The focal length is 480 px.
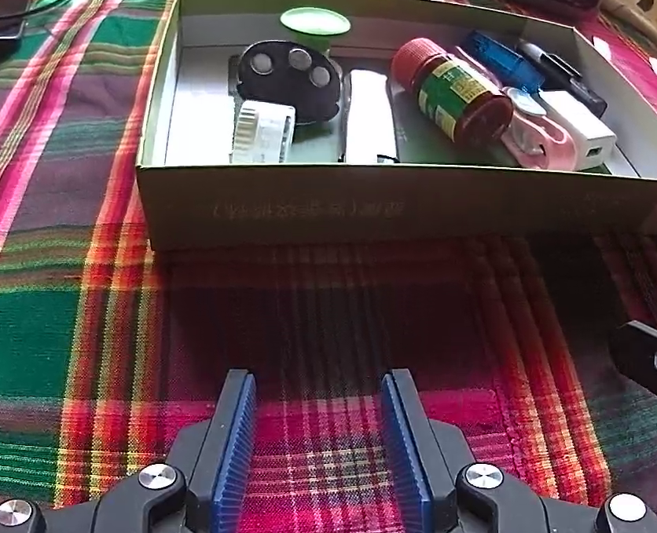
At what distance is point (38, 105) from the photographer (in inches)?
7.85

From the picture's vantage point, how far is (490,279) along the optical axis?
0.17 m

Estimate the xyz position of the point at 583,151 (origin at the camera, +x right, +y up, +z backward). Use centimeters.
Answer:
(12.0, 5.3, -20.1)

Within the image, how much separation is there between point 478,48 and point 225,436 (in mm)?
235

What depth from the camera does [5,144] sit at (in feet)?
0.59

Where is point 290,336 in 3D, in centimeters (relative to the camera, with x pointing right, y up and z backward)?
(-1.1, -2.1, -14.3)

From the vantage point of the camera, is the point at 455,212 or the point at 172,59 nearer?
the point at 455,212

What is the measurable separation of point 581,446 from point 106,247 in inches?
6.64

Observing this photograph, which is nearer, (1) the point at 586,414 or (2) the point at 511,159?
(1) the point at 586,414

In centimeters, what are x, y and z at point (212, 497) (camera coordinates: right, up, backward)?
(-1.9, -3.9, -7.4)

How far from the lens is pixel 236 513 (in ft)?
0.27

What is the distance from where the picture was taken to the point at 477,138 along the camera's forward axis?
19.7 centimetres

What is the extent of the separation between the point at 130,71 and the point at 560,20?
37.5 cm

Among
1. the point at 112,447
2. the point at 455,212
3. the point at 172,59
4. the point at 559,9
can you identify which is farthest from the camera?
the point at 559,9

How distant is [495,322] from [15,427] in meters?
0.15

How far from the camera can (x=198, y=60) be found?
22.9 cm

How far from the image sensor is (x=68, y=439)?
0.11m

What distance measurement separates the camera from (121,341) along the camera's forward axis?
133 mm

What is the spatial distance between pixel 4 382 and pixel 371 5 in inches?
9.57

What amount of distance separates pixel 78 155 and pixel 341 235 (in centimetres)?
11.5

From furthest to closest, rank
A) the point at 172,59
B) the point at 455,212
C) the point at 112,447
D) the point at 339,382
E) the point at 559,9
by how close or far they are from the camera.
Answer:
the point at 559,9
the point at 172,59
the point at 455,212
the point at 339,382
the point at 112,447

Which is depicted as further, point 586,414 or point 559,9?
point 559,9

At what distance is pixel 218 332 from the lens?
140mm
